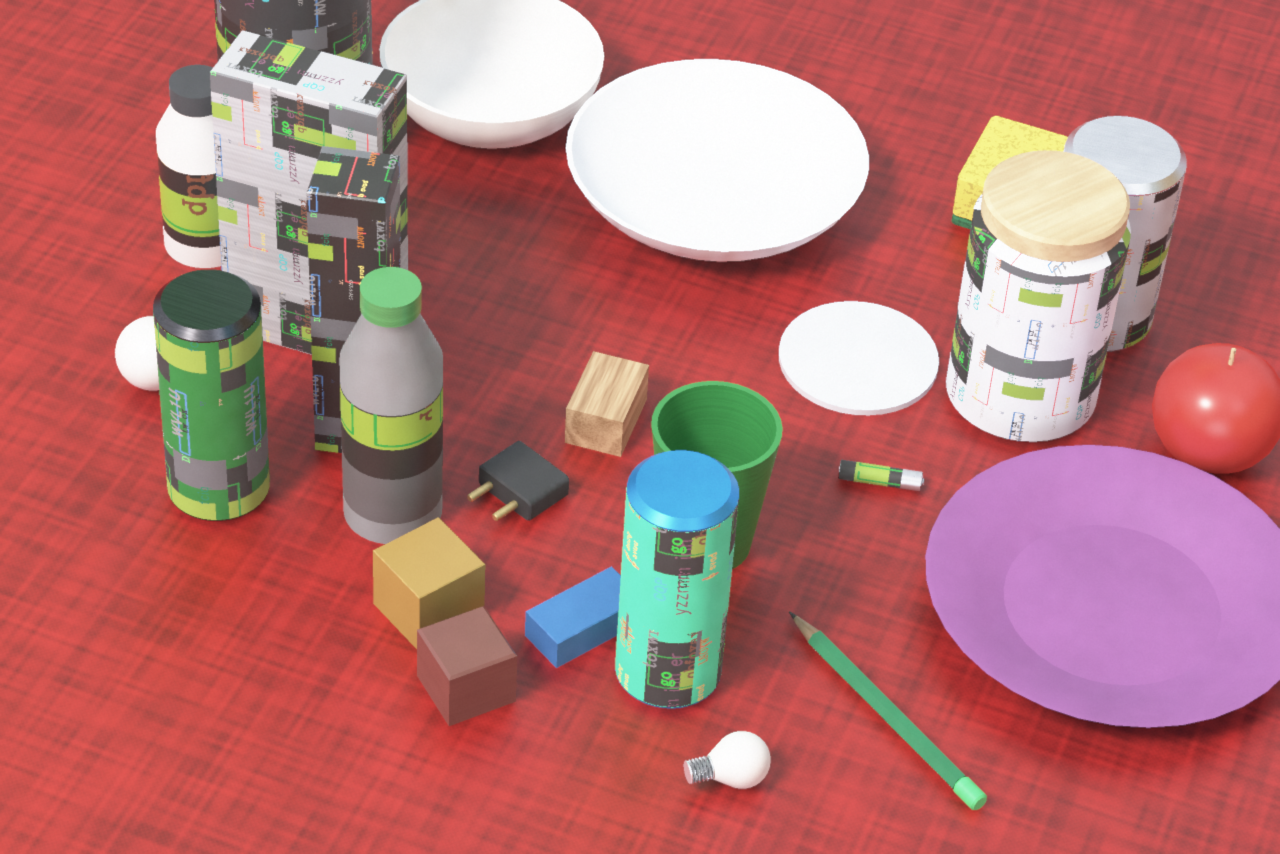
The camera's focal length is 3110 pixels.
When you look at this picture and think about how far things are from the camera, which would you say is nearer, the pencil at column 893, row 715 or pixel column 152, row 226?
pencil at column 893, row 715
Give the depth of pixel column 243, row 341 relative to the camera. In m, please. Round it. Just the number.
1.5
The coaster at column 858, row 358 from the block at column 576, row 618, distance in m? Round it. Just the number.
0.3
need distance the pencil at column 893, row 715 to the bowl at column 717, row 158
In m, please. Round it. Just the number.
0.4
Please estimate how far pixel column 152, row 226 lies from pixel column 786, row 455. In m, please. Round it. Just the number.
0.4
